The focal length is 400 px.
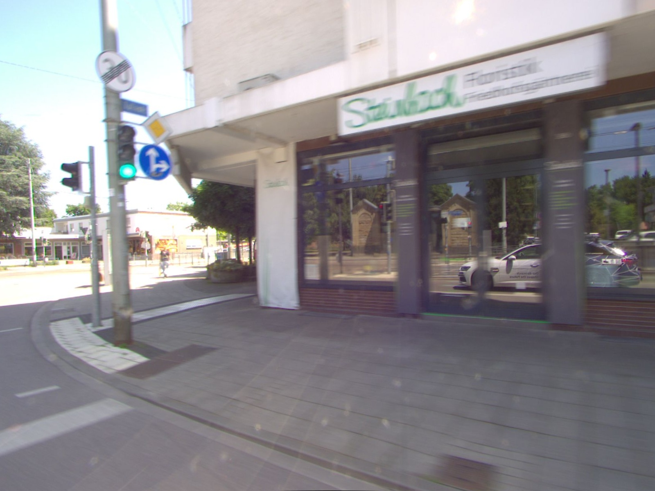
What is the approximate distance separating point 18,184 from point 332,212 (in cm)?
5455

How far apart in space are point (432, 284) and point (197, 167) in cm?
682

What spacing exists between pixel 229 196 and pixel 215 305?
6.73m

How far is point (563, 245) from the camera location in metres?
5.58

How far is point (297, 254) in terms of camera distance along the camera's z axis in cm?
812

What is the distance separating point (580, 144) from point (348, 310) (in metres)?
4.44

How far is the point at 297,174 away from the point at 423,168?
2630mm

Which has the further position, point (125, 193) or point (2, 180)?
point (2, 180)

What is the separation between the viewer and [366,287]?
7.38 metres

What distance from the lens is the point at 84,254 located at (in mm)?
64594

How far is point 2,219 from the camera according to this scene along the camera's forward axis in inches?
1983

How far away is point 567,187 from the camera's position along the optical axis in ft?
18.2

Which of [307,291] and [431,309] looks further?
[307,291]

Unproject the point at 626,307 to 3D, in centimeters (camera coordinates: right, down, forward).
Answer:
(397, 79, 532)

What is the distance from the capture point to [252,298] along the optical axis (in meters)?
10.3

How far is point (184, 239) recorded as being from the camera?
62.5 meters

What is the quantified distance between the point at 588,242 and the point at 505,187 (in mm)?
6310

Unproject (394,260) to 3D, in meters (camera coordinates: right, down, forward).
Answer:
(1.21, 0.25, 7.32)

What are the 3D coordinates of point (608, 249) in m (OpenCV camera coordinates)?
(4.08, 0.06, 5.83)

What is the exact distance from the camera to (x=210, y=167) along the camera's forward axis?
9471 mm

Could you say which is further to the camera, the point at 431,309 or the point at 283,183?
the point at 283,183

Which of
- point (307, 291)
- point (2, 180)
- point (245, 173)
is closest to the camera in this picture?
point (307, 291)

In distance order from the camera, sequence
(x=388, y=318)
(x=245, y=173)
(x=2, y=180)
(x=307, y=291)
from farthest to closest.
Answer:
(x=2, y=180), (x=245, y=173), (x=307, y=291), (x=388, y=318)
